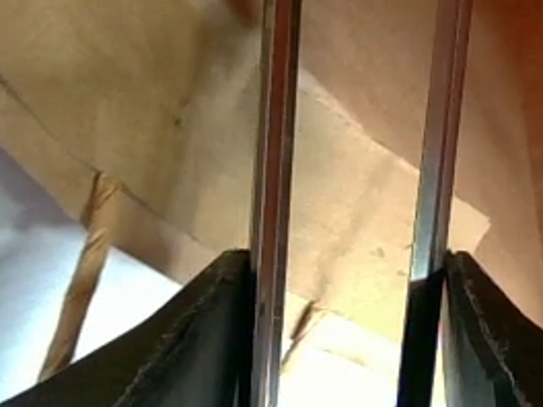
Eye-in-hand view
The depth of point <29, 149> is 0.122m.
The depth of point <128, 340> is 0.104m.
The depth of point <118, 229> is 0.143m.
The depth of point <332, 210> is 0.187m.
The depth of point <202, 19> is 0.164m.
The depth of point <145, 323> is 0.110m.
